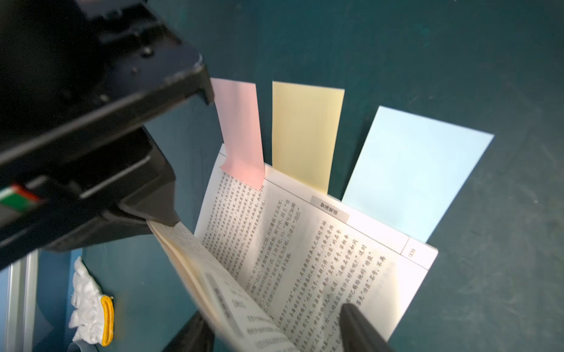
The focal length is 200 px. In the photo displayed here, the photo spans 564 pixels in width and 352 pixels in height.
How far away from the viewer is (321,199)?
15.3 cm

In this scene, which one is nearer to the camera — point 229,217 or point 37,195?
point 37,195

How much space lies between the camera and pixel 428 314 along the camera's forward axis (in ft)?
0.377

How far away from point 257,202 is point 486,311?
0.156 m

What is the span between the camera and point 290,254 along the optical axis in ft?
0.533

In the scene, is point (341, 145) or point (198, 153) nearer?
point (341, 145)

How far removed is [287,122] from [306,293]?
0.128 meters

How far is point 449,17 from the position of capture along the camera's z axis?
122 mm

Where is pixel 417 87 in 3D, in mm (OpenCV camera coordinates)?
(82, -50, 127)

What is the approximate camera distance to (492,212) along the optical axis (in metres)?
0.105

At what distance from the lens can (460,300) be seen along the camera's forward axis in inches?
4.27

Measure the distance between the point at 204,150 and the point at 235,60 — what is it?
0.308ft

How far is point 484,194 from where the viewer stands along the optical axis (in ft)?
0.353

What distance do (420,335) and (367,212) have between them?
0.071 metres

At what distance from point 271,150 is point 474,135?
13.1 centimetres

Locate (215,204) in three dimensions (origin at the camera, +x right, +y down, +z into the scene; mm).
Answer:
(-69, 29, 210)

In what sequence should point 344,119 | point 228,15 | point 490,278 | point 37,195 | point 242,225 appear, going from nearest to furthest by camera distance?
point 37,195 → point 490,278 → point 344,119 → point 242,225 → point 228,15

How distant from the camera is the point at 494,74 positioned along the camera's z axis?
0.360ft

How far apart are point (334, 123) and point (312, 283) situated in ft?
0.371

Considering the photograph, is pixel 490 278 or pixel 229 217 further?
pixel 229 217

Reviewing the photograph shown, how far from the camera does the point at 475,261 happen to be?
10.7 centimetres

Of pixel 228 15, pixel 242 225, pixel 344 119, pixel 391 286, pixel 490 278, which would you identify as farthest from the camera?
pixel 228 15

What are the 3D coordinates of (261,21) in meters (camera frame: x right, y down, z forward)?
(-0.020, -0.137, 0.198)
